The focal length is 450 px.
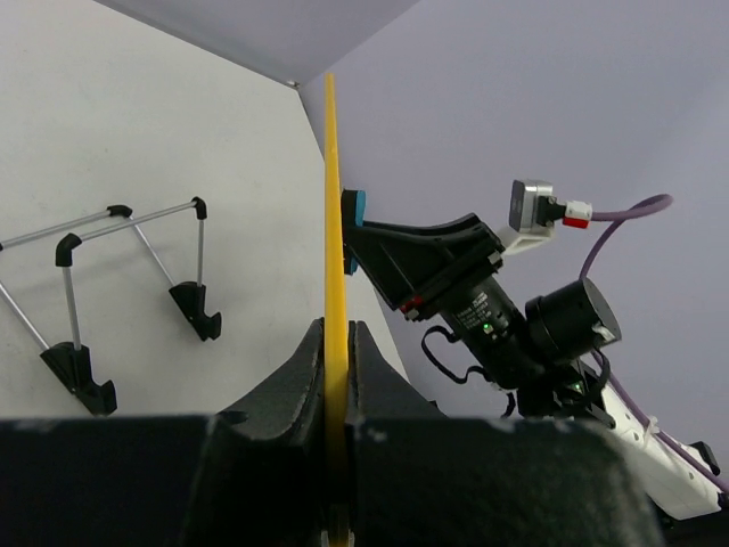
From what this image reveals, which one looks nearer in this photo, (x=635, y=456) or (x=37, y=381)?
(x=37, y=381)

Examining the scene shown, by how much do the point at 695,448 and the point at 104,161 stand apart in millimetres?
727

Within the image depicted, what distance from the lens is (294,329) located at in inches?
25.63

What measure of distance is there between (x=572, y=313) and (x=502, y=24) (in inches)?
26.15

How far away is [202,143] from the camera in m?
0.633

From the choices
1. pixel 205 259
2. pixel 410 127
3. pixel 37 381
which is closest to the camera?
pixel 37 381

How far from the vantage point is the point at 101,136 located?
1.633ft

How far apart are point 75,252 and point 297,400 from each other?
433 mm

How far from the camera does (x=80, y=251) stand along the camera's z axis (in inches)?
16.88

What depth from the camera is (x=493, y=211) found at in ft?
2.713

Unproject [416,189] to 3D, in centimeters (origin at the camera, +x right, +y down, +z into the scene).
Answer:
(10.8, -17.7, 89.5)

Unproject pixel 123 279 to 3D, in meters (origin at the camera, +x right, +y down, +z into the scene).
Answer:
(-0.244, 0.001, 0.456)

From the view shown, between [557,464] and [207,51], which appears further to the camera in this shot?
[207,51]

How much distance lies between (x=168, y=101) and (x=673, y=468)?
733mm

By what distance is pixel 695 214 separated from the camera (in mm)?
684

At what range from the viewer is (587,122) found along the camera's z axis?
742 mm

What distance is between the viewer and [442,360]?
35.57 inches

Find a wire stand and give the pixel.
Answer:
(70, 305)
